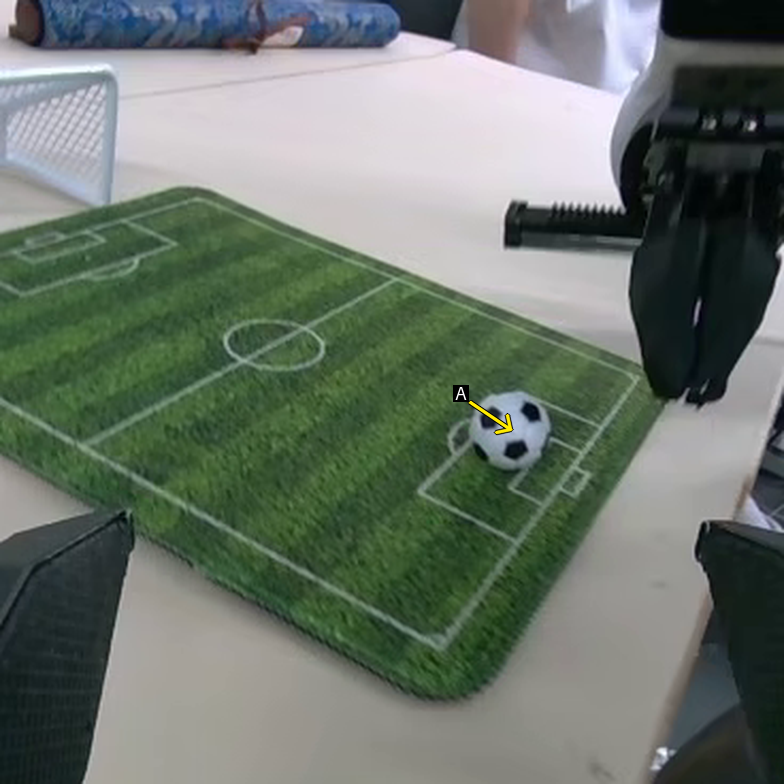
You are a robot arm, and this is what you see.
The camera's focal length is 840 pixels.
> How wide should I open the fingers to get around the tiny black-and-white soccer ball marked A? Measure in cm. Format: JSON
{"result_cm": 2.3}
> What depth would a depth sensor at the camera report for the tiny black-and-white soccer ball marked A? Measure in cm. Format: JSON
{"result_cm": 23.4}
